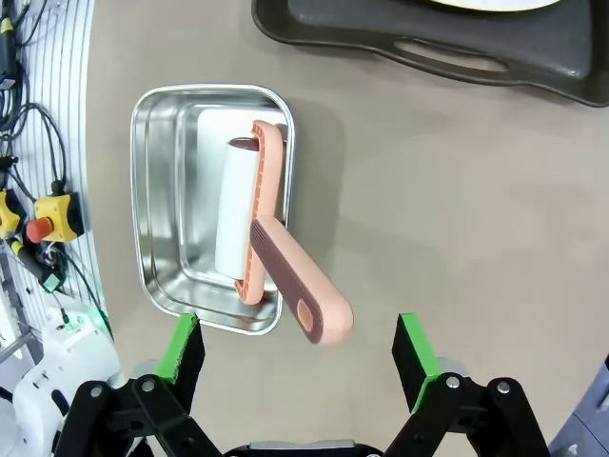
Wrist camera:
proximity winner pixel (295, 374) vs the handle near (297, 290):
The handle near (297, 290)
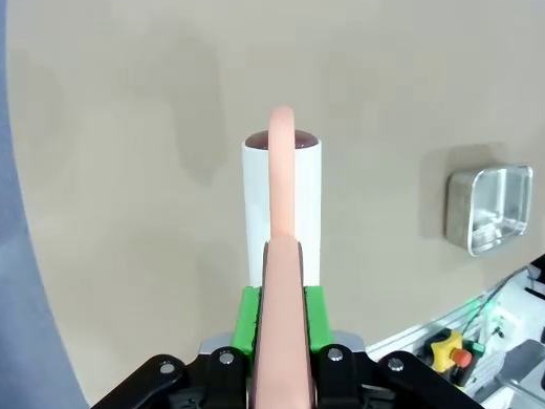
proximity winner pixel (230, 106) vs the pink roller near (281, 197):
The pink roller near (281, 197)
